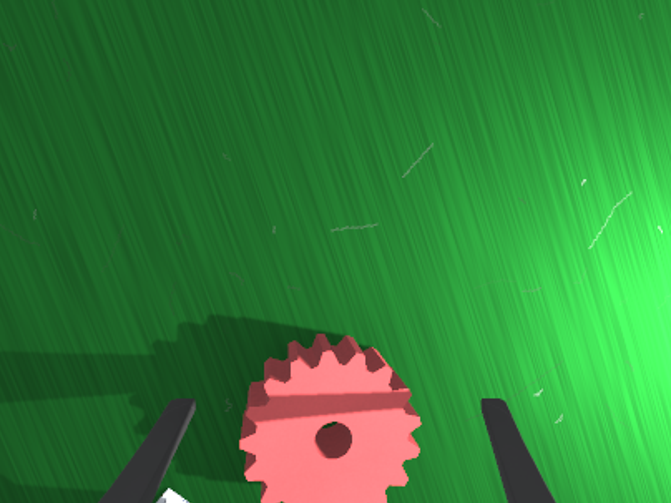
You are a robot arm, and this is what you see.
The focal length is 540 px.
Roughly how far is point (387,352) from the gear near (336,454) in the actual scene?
The real-world distance between point (387,352) and the gear near (336,454) is approximately 0.036 m.
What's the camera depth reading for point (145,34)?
Point (145,34) sits 0.158 m from the camera.
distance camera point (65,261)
Point (65,261) has a depth from the camera of 0.160 m.
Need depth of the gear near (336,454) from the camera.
The distance between the lens and the gear near (336,454) is 0.153 m.
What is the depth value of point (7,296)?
Point (7,296) lies at roughly 0.158 m from the camera.
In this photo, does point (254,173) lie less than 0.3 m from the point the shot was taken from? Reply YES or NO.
YES
